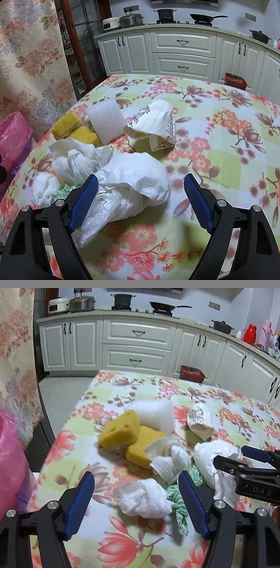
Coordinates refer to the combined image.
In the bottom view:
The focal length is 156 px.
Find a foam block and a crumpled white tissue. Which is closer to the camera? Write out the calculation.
Foam block: at (153, 413), depth ≈ 25.5 cm
Crumpled white tissue: at (145, 496), depth ≈ 16.1 cm
Compare the depths: 16.1 < 25.5
Answer: crumpled white tissue
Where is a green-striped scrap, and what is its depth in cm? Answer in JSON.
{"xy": [177, 504], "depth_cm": 16.7}
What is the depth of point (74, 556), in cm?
13.4
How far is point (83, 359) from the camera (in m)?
1.511
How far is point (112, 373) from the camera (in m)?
0.455
